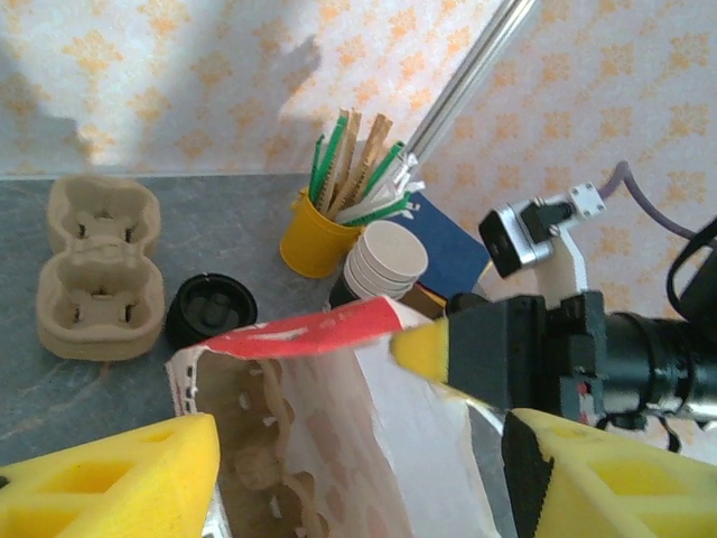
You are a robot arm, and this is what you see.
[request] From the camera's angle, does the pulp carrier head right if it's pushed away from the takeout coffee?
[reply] No
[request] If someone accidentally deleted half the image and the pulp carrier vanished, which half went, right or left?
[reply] Left
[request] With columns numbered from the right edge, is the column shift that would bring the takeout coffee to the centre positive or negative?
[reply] Negative
